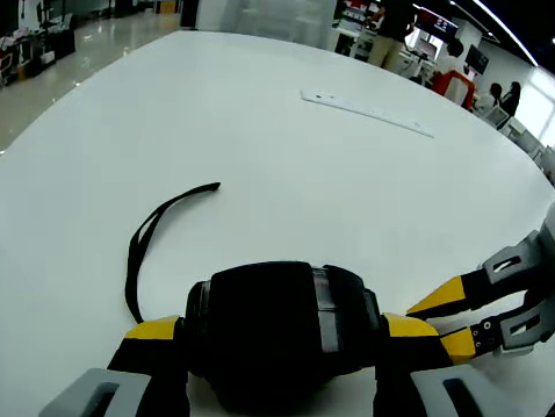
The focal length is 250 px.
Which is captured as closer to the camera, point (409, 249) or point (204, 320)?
point (204, 320)

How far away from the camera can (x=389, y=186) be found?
0.26 m

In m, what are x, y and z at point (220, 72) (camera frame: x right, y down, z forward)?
(-0.112, -0.254, 0.405)

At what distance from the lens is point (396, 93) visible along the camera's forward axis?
51.5 centimetres

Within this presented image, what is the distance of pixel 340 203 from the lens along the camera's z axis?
8.96 inches

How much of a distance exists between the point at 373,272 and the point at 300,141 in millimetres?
175

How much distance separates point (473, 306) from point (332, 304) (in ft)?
0.46

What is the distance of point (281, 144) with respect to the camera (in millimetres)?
275

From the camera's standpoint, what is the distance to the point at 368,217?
221 millimetres

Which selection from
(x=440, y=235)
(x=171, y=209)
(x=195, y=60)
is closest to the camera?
(x=171, y=209)

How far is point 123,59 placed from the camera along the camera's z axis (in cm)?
43.2

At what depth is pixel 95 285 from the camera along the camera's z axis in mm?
138

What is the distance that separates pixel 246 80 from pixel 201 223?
1.013 ft

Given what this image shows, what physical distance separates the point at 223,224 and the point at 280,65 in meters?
0.44

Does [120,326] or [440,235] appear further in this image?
[440,235]

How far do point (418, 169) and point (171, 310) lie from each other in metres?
0.33

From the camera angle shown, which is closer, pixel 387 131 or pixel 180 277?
pixel 180 277

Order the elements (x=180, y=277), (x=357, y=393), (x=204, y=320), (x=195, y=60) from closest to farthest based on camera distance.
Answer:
(x=204, y=320) < (x=357, y=393) < (x=180, y=277) < (x=195, y=60)

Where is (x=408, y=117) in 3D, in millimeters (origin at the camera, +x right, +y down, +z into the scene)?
(260, -181, 419)

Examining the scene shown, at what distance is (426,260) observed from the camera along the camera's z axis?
19.8cm

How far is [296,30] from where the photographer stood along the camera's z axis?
0.83 meters

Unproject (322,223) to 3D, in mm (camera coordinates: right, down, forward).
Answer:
(38, 13, 209)

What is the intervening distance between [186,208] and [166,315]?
90 millimetres
